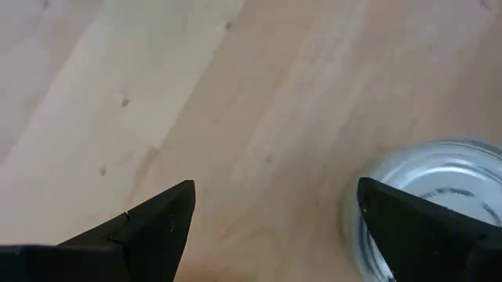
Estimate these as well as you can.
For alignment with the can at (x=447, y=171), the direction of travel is right.
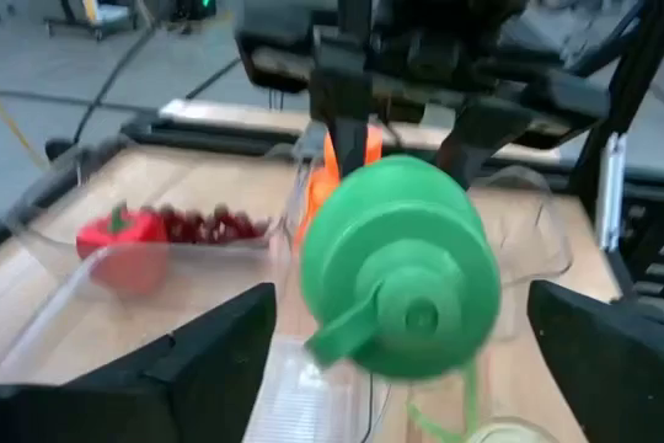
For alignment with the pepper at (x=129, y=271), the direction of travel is left.
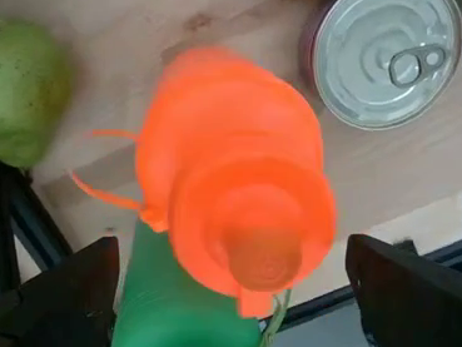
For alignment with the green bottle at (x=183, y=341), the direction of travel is left.
